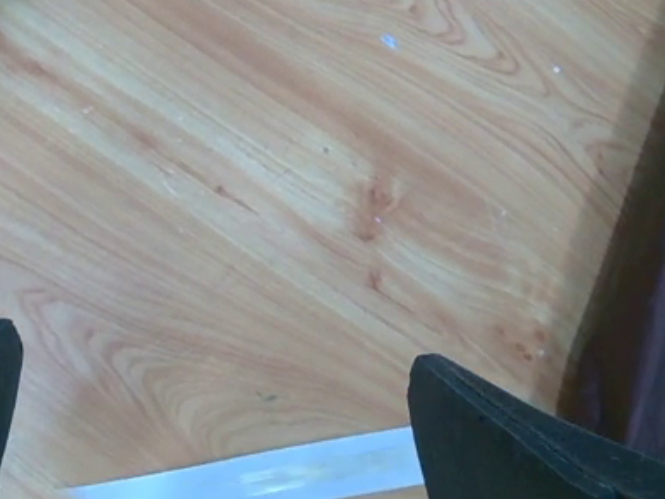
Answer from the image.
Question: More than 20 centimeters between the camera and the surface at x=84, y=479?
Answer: Yes.

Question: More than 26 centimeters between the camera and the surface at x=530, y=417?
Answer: No.

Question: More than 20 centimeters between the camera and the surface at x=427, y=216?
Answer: Yes.

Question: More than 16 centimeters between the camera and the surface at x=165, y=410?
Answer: Yes.

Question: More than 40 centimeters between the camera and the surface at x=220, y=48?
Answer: No.

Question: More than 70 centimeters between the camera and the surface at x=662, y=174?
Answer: No.

